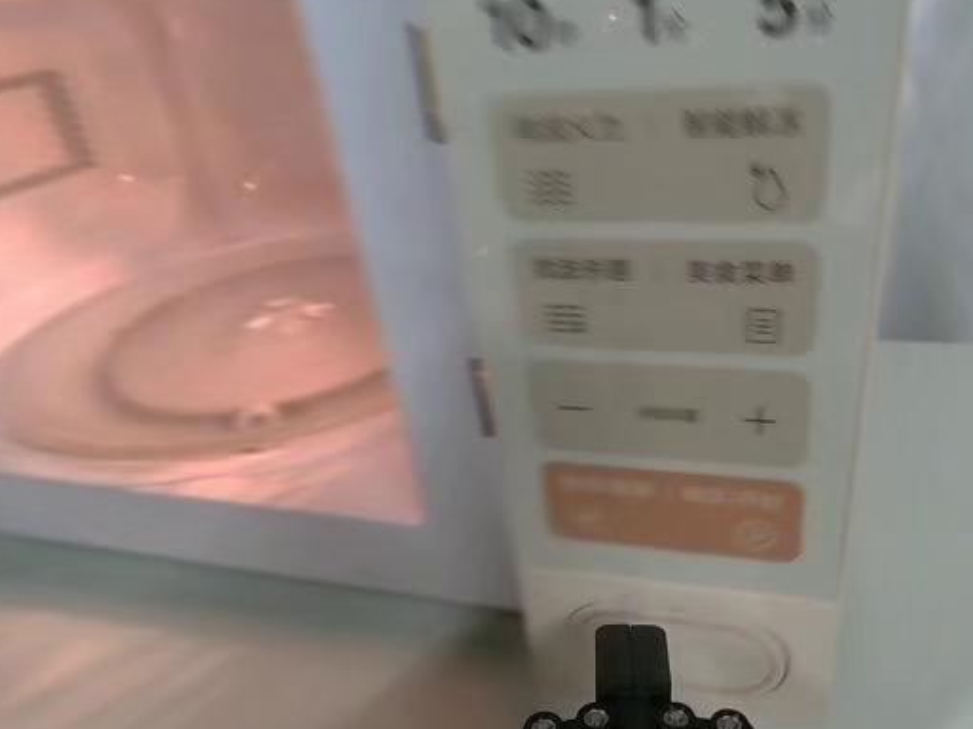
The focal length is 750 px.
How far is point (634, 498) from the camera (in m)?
0.168
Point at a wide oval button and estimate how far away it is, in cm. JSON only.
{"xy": [723, 657], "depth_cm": 19.0}
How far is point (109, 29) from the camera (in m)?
0.421
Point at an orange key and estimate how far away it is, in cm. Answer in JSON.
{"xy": [670, 511], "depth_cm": 16.8}
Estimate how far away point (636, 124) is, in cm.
12.6
